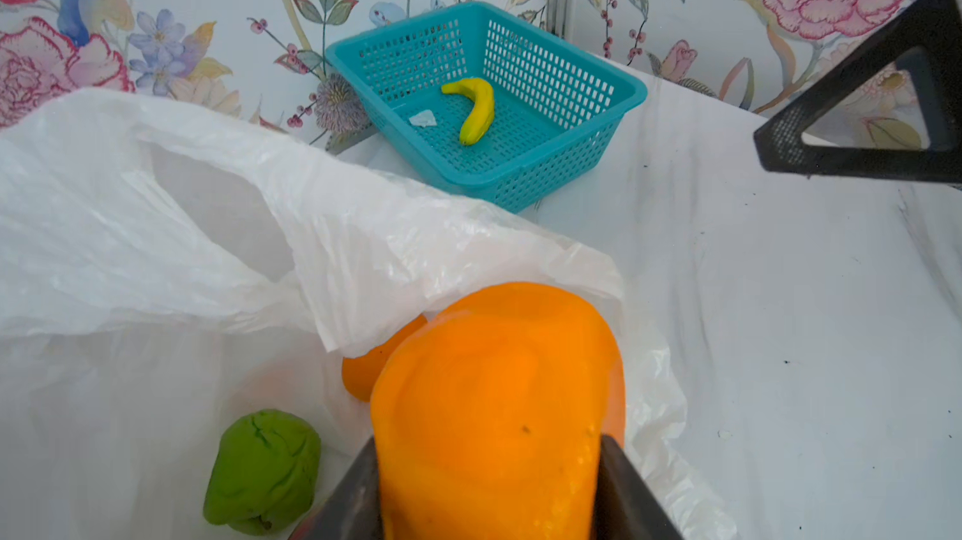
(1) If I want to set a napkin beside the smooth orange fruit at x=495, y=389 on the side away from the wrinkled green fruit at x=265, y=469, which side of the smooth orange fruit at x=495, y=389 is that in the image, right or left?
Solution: Right.
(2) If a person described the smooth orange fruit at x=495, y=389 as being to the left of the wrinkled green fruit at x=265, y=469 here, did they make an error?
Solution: Yes.
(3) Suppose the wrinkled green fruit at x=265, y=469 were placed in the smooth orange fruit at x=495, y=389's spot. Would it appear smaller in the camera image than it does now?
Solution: No.
